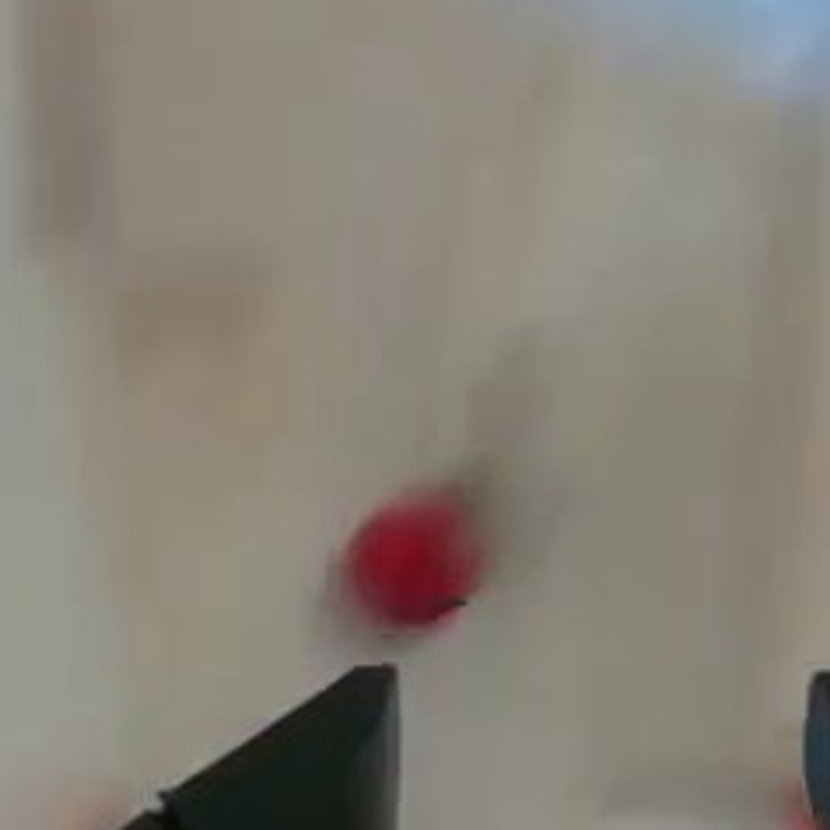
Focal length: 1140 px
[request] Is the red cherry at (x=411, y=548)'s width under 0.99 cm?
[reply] No
